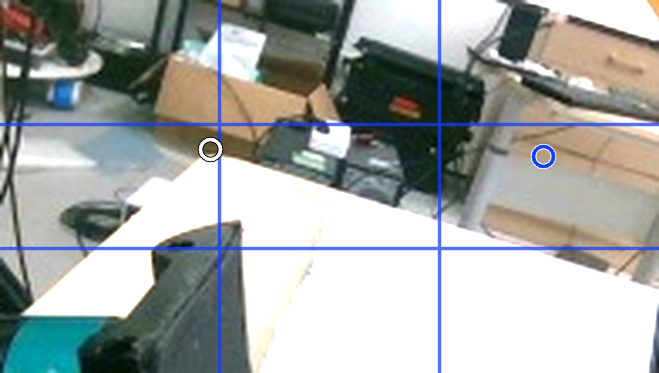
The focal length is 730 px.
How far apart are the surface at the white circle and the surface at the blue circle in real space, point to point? roughly 4.1ft
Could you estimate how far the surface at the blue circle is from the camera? roughly 8.9ft
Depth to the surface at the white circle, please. roughly 9.0ft
